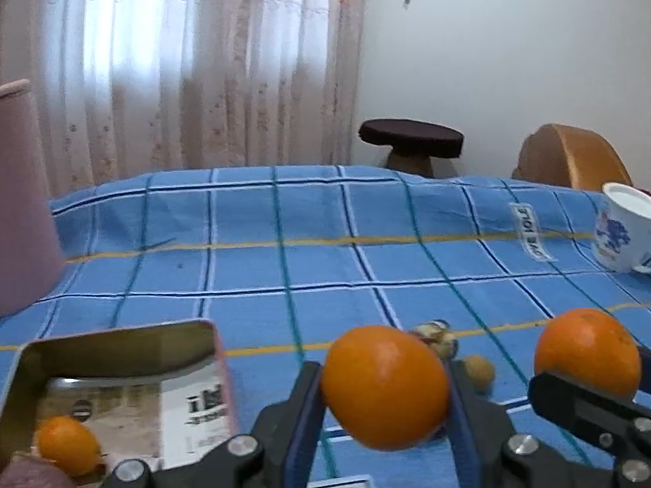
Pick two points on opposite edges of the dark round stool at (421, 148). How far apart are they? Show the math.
Physical size ≈ 57.6 cm
Edge pixels: (359, 137), (459, 156)
Apparent size = √((459 - 359)² + (156 - 137)²) = 102 px
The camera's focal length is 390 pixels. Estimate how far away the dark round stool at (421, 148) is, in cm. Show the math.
Distance = focal length · physical size / apparent size = 390 · 57.6 / 102 = 220.2 cm
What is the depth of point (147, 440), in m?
0.19
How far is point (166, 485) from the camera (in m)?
0.07
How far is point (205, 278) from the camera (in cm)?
34.2
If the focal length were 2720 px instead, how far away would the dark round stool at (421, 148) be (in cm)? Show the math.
Distance = focal length · physical size / apparent size = 2720 · 57.6 / 102 = 1536.0 cm
